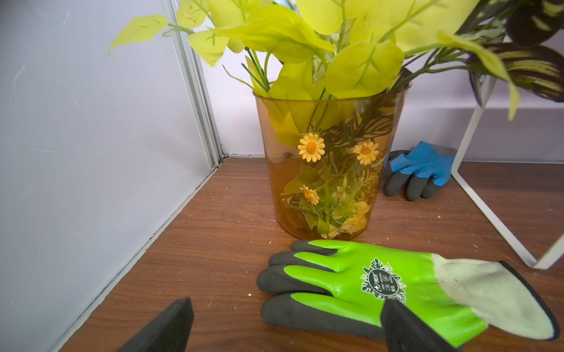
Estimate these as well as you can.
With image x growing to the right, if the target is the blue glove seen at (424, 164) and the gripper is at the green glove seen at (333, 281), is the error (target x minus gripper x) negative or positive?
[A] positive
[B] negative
[A]
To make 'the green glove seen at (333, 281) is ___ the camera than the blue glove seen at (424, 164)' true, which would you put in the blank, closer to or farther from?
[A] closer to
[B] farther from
[A]
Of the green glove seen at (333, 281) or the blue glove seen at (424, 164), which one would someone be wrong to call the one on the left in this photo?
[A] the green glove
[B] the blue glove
[B]
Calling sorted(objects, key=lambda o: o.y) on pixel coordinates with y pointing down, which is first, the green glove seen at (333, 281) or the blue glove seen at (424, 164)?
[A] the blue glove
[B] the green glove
[A]
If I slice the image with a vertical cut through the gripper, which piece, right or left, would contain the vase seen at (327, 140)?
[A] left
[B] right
[B]
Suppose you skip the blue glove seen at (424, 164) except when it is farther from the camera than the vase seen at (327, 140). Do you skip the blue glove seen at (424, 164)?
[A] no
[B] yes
[A]
